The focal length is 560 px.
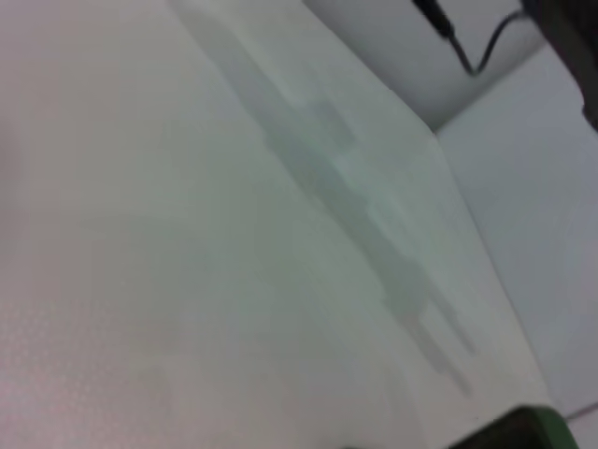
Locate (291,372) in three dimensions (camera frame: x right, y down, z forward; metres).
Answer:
(-0.005, 0.061, 0.238)

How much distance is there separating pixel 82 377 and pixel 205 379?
46mm

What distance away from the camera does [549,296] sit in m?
0.53

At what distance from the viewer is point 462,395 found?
35.9 centimetres

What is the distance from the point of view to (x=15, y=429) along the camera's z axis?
0.14 meters

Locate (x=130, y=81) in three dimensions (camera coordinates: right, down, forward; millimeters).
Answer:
(-82, -68, 267)

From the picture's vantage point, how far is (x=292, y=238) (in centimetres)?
30.3

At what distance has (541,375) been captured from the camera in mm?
520

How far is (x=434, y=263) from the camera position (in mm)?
456

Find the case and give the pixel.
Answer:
(523, 423)

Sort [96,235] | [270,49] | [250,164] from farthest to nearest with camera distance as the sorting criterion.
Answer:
[270,49] > [250,164] > [96,235]

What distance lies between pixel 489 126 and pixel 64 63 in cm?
50.4

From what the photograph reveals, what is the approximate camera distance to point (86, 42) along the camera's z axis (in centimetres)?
25.8

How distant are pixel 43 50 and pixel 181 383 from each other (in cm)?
14.6

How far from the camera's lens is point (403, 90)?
67.3cm

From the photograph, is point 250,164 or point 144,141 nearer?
point 144,141

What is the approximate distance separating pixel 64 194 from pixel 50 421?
0.262 feet

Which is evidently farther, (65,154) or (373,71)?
(373,71)
